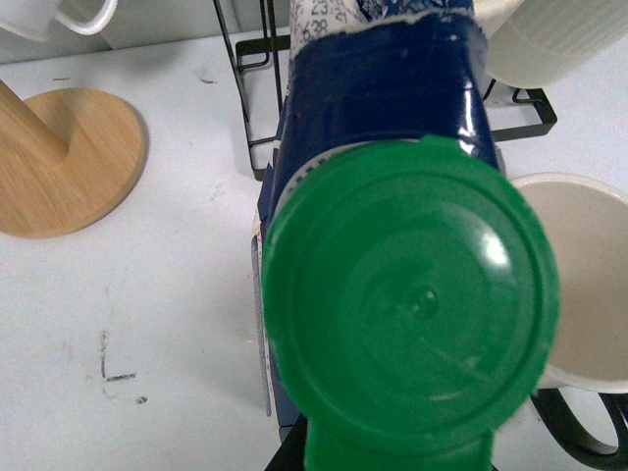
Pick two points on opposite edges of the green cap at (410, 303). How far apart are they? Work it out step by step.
Real size ≈ 4.2 cm
Opposite edges: (263, 303), (557, 303)
Size in the image = 557 − 263 = 294 px
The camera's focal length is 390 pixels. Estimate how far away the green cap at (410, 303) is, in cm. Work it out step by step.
Depth = focal length × real size ÷ size in the image = 390 × 4.2 ÷ 294 = 5.6 cm
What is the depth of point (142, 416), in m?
0.214
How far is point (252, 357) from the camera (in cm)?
22.8
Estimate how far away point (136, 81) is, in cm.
32.1
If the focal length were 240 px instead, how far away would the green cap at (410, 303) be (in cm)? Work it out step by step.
Depth = focal length × real size ÷ size in the image = 240 × 4.2 ÷ 294 = 3.4 cm
